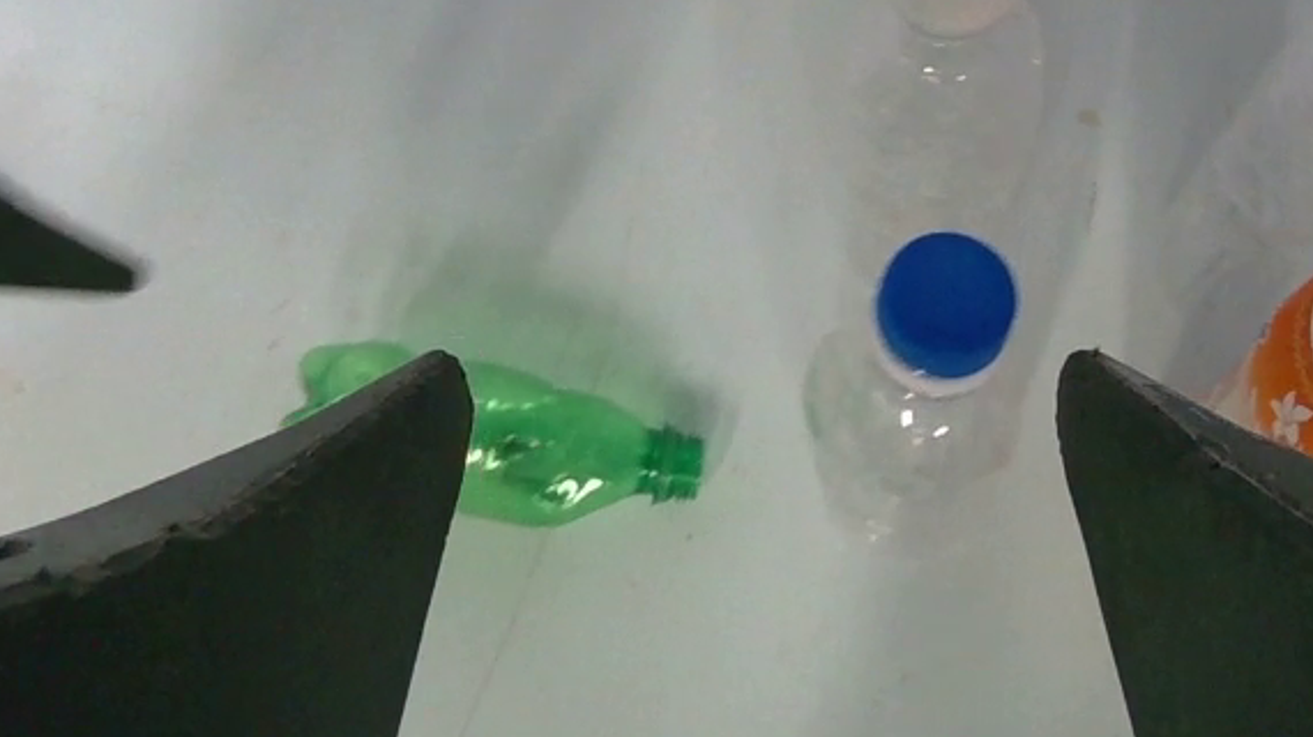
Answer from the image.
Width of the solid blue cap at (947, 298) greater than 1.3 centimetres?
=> Yes
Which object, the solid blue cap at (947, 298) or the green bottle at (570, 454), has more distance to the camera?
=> green bottle
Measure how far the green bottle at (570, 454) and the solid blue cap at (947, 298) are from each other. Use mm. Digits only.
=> 211
